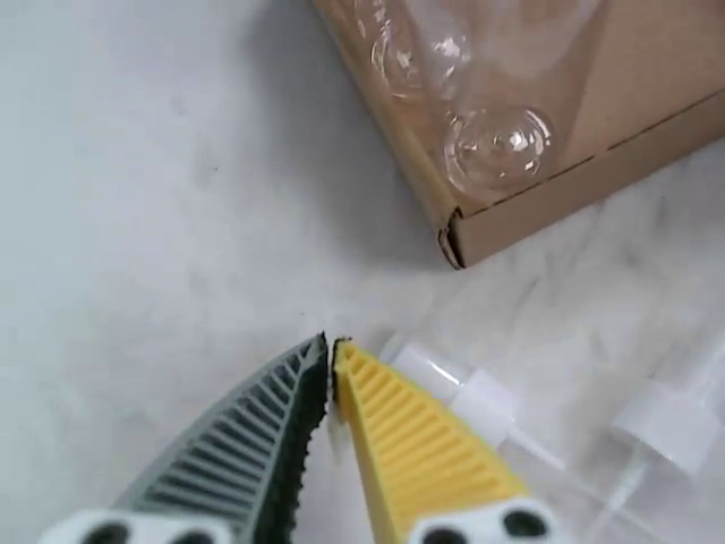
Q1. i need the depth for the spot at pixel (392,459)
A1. I'd say 9.3 centimetres.

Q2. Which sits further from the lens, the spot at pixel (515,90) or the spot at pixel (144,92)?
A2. The spot at pixel (144,92) is the more distant one.

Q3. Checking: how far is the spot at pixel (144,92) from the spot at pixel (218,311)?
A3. Roughly 11.0 centimetres.

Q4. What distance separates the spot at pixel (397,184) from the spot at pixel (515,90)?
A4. ~5.3 centimetres

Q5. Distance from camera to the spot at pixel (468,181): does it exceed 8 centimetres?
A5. Yes

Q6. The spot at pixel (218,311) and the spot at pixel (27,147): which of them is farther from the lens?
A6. It would be the spot at pixel (27,147).

